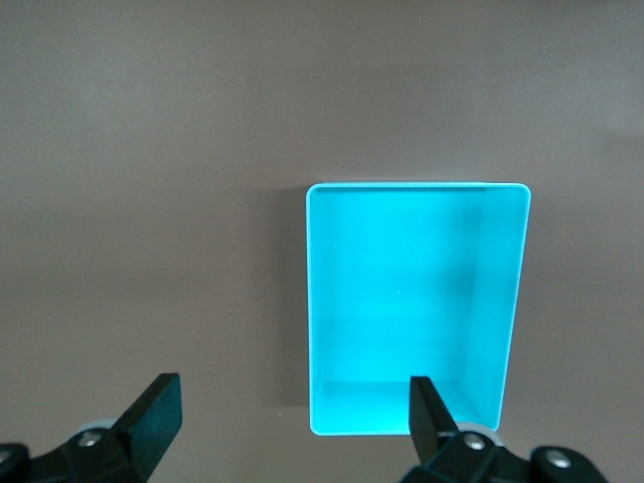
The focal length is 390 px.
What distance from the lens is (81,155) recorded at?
19.81 inches

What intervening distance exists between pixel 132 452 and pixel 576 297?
600mm

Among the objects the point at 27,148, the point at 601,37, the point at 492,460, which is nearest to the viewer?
the point at 492,460

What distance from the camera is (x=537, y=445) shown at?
610 millimetres

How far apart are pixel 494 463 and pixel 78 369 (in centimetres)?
65.1

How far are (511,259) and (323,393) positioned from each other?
316 mm

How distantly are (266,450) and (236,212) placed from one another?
384 mm

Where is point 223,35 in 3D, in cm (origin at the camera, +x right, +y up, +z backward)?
(-12.2, 25.1, -46.7)

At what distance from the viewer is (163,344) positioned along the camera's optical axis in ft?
1.871

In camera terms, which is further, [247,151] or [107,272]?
[107,272]

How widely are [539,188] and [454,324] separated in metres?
0.218

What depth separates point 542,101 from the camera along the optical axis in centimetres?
48.4

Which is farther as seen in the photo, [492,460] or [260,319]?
[260,319]

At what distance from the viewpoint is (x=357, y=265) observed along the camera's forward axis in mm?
538

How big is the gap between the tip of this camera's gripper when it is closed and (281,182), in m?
0.376

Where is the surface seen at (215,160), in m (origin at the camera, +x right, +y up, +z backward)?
(-0.141, 0.107, -0.504)

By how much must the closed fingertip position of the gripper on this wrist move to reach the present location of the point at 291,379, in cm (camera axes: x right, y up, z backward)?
(-3.9, -14.6, -42.1)

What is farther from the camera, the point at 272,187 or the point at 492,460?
the point at 272,187

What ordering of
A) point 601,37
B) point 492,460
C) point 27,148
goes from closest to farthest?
point 492,460, point 601,37, point 27,148

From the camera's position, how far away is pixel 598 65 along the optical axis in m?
0.473

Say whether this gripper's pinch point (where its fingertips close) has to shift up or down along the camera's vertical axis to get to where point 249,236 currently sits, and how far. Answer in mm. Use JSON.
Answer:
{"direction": "up", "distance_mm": 68}

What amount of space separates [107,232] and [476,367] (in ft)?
1.775

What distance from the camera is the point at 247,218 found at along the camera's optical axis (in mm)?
523

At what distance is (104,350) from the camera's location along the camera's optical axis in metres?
0.573

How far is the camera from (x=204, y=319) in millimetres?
560

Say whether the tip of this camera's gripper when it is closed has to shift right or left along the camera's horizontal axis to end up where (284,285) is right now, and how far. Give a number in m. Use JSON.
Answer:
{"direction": "left", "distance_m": 0.046}

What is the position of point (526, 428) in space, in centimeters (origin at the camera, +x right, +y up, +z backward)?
(31.6, -28.9, -60.2)
